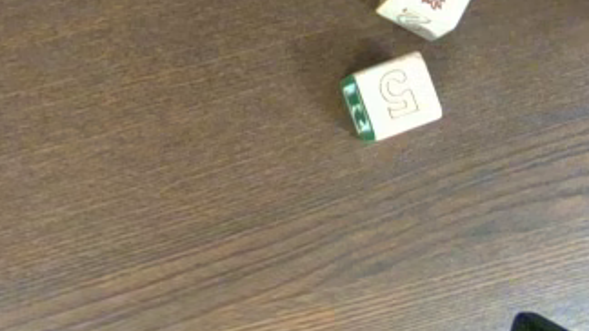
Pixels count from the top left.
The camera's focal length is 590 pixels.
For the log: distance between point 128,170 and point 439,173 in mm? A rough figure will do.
148mm
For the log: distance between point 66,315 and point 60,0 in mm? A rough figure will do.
150mm
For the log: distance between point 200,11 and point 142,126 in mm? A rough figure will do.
62mm
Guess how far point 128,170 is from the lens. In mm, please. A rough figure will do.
273mm
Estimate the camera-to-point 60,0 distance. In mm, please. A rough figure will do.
269mm
